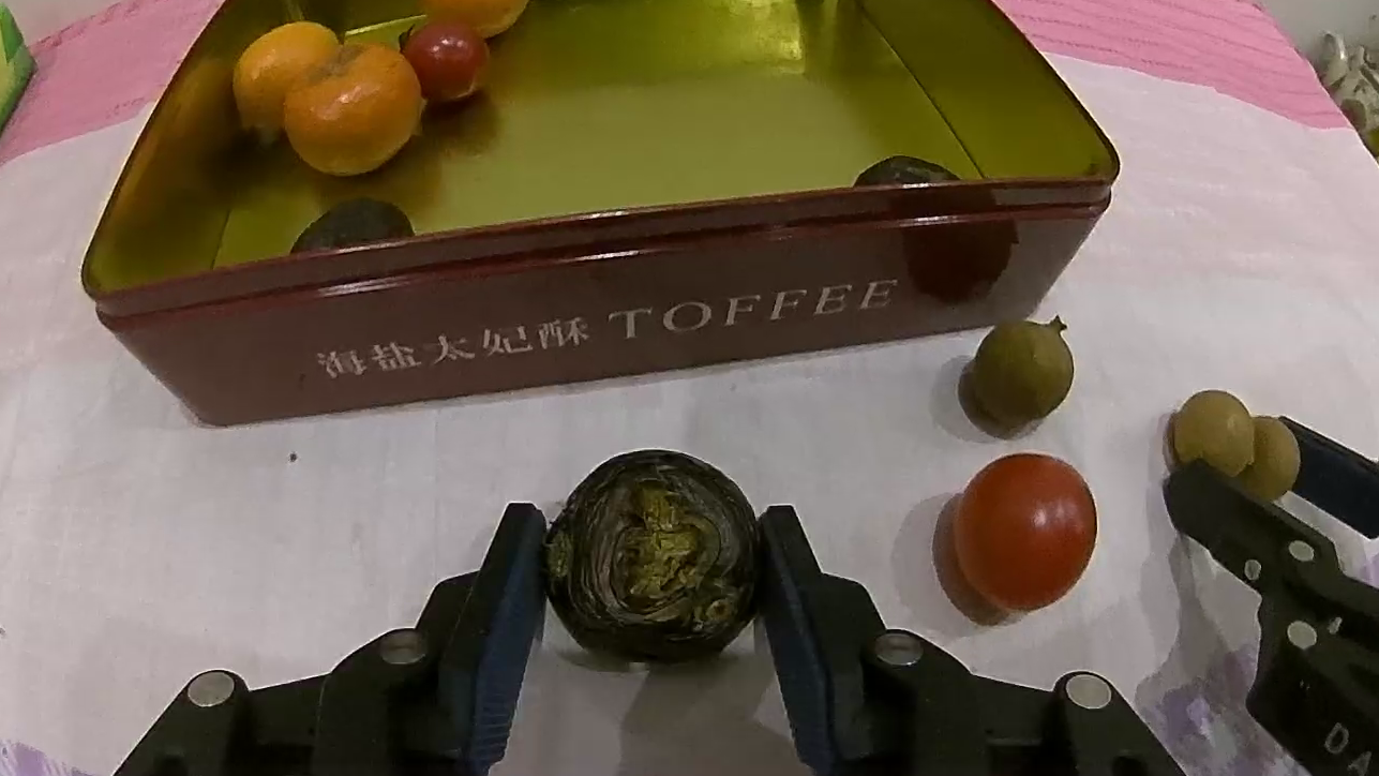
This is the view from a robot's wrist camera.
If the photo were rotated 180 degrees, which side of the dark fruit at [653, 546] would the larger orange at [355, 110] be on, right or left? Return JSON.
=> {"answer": "right"}
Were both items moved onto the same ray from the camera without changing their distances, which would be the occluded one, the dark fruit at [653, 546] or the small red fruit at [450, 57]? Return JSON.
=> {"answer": "the small red fruit"}
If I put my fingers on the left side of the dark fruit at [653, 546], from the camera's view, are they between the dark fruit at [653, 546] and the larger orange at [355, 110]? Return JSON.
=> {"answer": "yes"}
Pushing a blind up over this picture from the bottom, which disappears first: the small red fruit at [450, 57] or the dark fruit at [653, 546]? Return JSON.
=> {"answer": "the dark fruit"}
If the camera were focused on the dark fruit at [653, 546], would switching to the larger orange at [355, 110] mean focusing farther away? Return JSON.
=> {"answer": "yes"}
